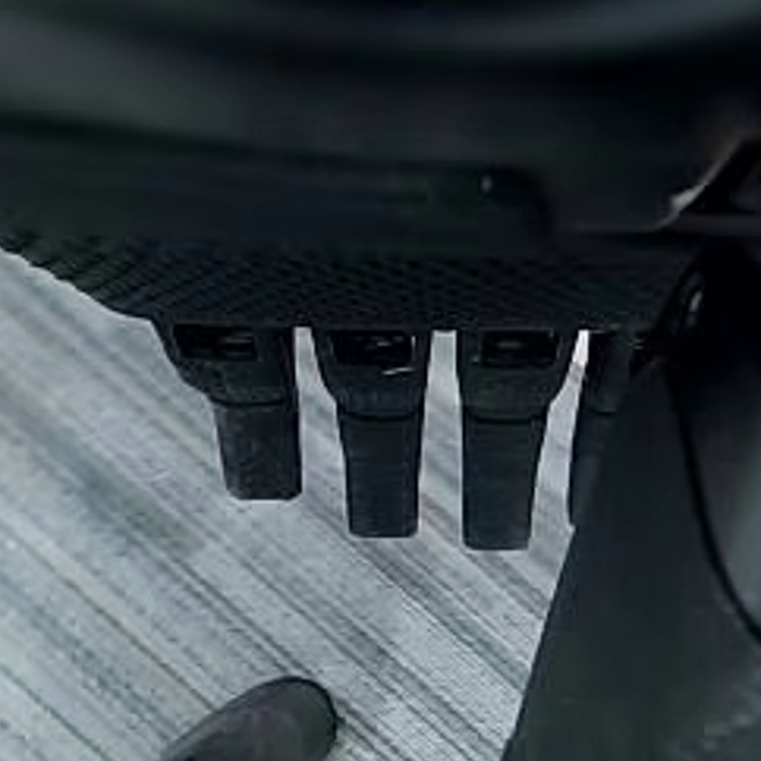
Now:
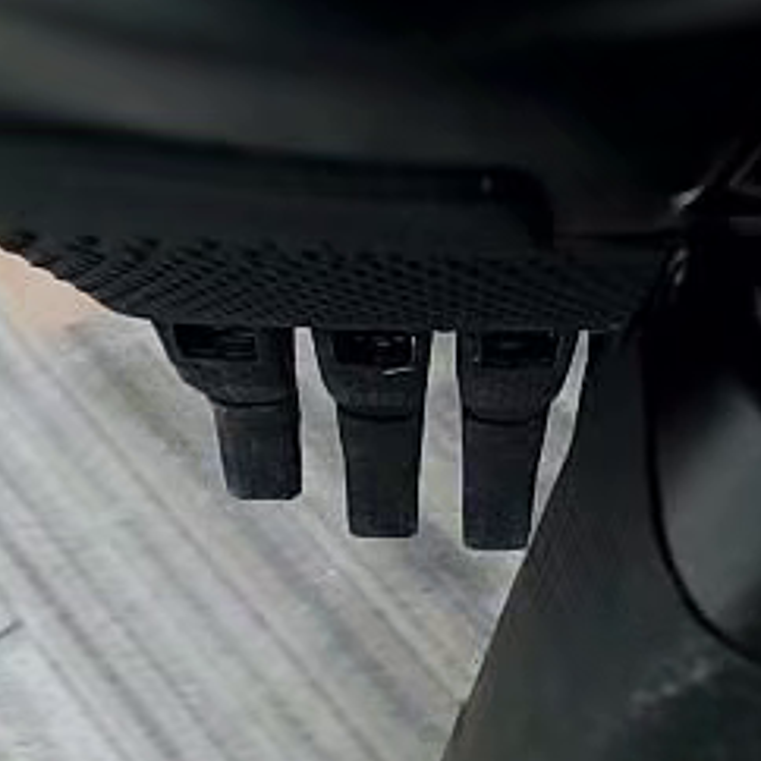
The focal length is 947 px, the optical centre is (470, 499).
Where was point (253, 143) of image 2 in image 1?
on the gripper
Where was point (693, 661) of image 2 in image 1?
on the gripper
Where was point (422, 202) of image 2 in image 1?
on the gripper
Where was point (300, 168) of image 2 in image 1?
on the gripper
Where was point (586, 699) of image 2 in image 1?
on the gripper
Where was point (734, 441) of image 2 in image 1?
on the gripper
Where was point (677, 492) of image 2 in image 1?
on the gripper
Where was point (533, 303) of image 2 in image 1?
on the gripper
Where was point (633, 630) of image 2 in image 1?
on the gripper
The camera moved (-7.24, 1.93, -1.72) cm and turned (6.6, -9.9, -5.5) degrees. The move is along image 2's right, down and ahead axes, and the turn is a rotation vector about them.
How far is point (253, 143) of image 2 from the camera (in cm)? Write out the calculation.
Match in image 1: it moves with the camera, so can't triangulate
Estimated depth ≈ 5.8 cm
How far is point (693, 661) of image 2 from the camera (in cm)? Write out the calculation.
Match in image 1: it moves with the camera, so can't triangulate
Estimated depth ≈ 7.4 cm
